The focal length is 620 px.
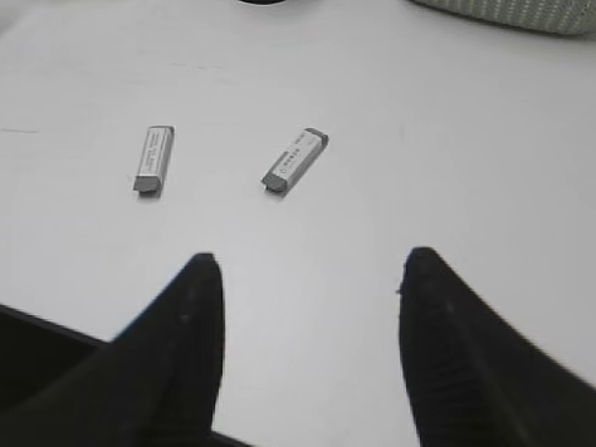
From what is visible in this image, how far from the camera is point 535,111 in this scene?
43.5 cm

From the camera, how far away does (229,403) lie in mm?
335

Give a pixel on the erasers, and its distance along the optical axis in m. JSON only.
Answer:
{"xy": [154, 160], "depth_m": 0.415}

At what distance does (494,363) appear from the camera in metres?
0.081

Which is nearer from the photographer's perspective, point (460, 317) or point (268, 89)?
point (460, 317)

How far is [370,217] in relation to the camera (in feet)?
1.288

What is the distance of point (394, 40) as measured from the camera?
1.592ft

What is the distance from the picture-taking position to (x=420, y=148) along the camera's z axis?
421 mm

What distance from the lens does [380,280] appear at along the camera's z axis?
14.48 inches

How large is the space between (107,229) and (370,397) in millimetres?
194

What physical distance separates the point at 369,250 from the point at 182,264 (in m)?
0.114

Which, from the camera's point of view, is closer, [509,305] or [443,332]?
[443,332]

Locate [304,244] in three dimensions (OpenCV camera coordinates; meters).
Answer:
(0.004, 0.013, 0.385)

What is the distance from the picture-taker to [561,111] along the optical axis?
17.08 inches

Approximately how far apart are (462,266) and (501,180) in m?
0.073

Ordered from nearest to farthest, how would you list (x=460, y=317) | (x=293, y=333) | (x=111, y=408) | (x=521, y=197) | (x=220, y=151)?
1. (x=111, y=408)
2. (x=460, y=317)
3. (x=293, y=333)
4. (x=521, y=197)
5. (x=220, y=151)

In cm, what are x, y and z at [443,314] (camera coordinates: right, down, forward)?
(2.2, 1.4, 9.4)

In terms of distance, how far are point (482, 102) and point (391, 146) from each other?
80 mm
